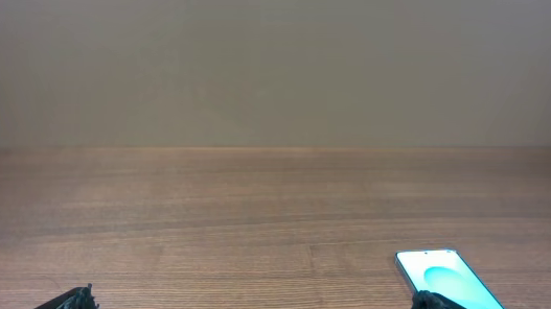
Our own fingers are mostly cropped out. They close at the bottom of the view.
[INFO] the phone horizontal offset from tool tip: right 7 inches
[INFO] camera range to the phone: 14 inches
